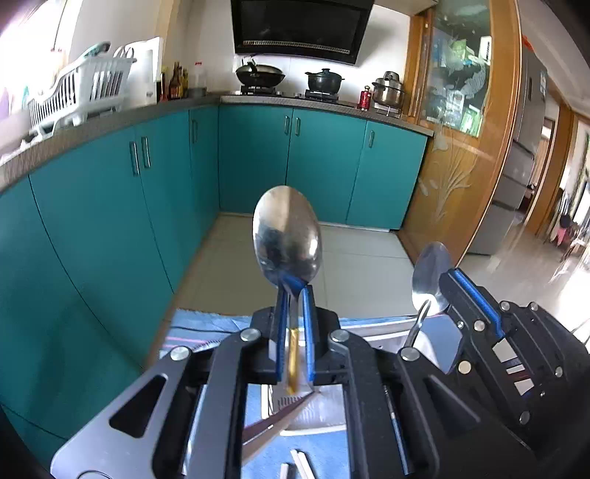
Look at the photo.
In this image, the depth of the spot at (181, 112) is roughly 71.4 centimetres.
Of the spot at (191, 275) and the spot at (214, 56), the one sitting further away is the spot at (214, 56).
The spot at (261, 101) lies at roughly 108.2 centimetres from the camera.
